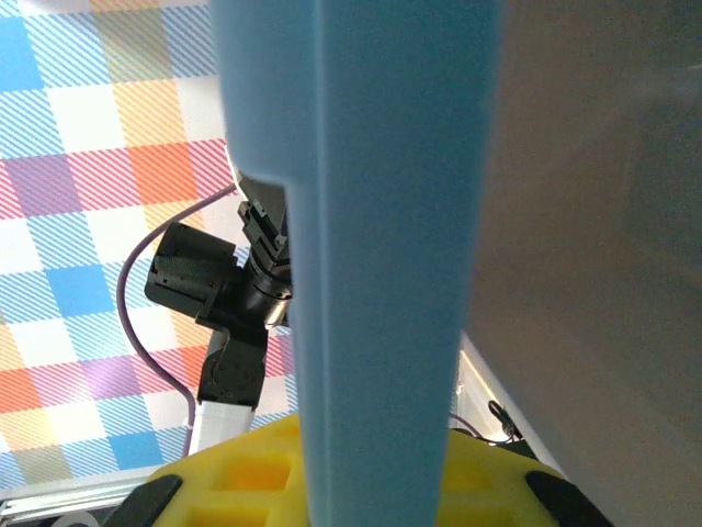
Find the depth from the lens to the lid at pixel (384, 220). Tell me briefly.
Roughly 1.5 in from the viewpoint.
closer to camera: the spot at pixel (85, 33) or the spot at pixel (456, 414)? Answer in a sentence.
The spot at pixel (85, 33) is nearer the lens.
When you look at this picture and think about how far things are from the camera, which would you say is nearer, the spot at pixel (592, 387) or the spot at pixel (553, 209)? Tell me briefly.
Closer: the spot at pixel (592, 387)
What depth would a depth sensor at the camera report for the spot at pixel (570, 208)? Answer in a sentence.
It's roughly 13.9 in from the lens.
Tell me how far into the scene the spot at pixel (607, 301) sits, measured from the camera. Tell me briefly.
11.4 in from the camera.
